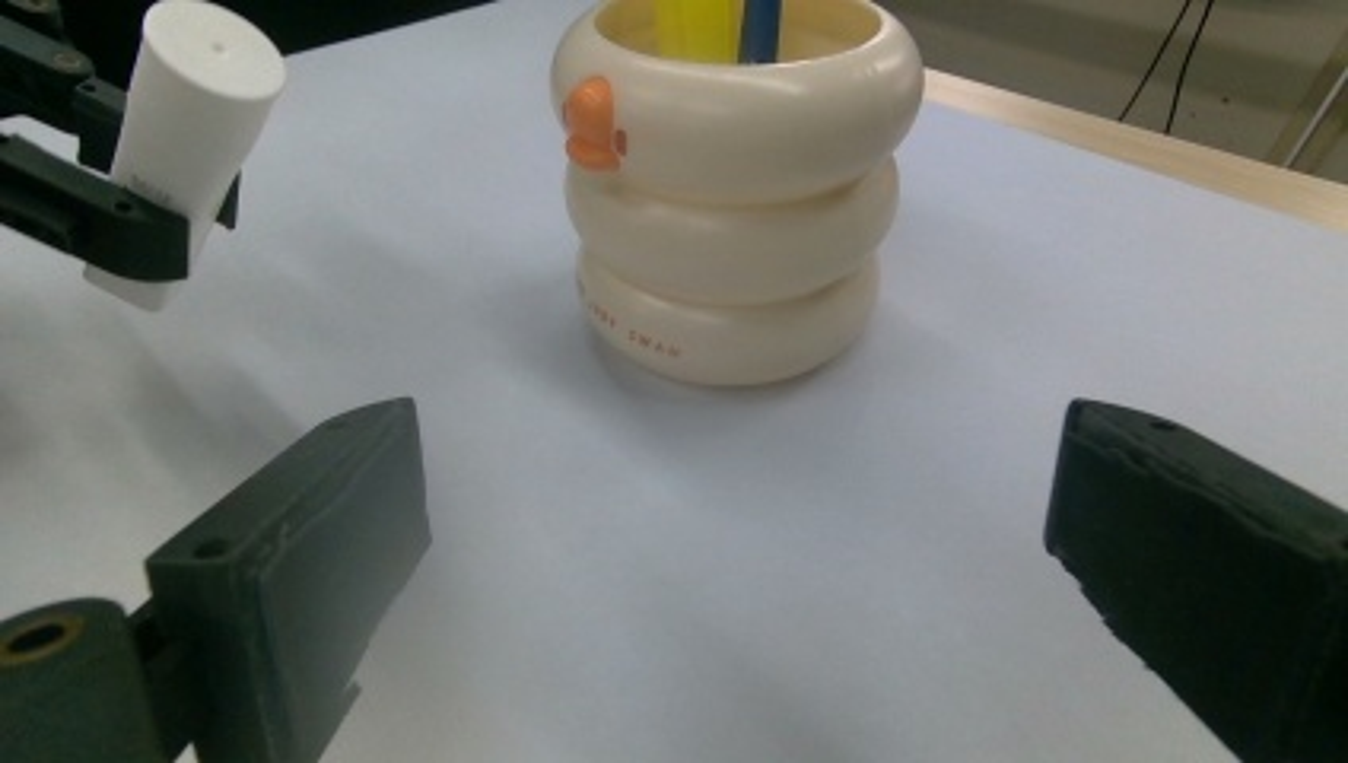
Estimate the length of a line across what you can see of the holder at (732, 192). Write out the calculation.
True size ≈ 9.5 cm
Edges: (567, 193), (898, 193)
Apparent size = 898 − 567 = 331 px
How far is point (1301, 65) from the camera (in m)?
1.073
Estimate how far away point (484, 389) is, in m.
0.223
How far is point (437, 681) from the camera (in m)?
0.155
